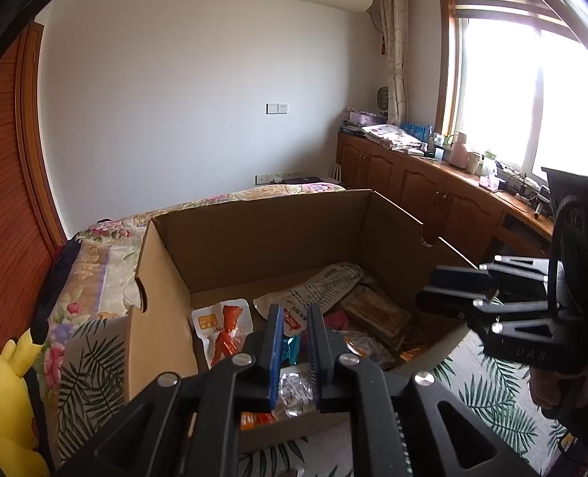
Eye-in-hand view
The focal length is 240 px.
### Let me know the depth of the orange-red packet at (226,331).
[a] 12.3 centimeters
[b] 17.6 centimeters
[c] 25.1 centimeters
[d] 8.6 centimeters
[c]

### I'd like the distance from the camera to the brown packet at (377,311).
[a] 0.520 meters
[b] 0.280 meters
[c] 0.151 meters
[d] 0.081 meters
[b]

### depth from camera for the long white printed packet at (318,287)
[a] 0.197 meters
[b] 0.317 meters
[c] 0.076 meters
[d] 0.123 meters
[b]

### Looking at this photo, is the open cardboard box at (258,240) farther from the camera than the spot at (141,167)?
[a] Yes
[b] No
[b]

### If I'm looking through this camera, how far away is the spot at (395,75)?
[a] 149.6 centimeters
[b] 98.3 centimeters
[a]

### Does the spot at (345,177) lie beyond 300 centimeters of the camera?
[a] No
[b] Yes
[a]

